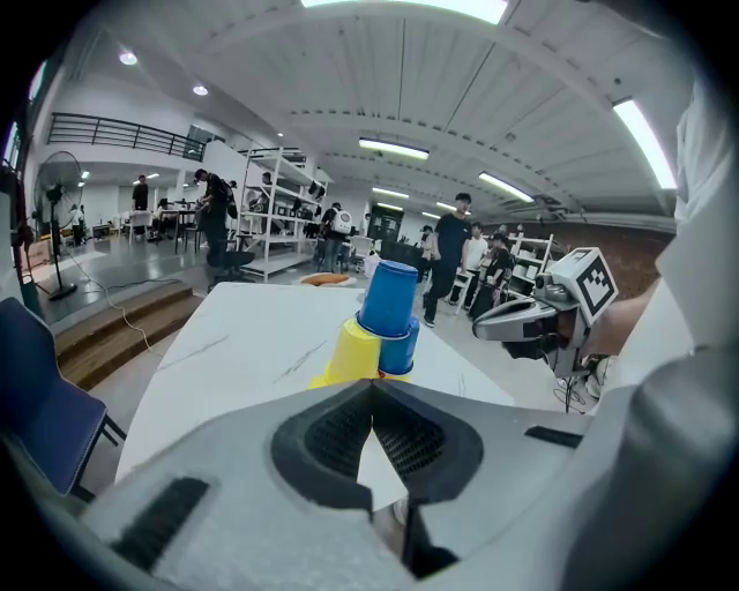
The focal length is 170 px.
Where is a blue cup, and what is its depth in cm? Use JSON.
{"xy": [386, 311], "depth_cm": 18.5}
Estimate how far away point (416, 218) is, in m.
5.37
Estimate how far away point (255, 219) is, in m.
4.58
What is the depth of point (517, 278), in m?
3.44
